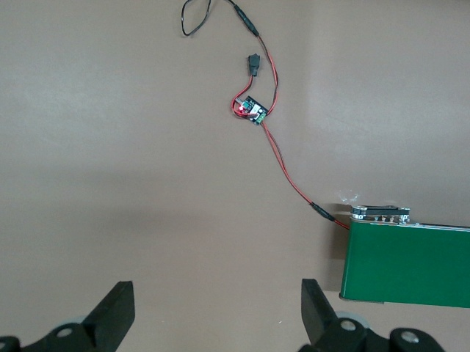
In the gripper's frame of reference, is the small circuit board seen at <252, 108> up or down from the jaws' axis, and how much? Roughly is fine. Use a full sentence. For the arm to point straight at the small circuit board seen at <252, 108>, its up/down shift in gripper coordinates is 16cm up.
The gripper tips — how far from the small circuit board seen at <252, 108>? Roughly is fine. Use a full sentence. Distance from the claw tips to the small circuit board seen at <252, 108> is estimated at 43cm.
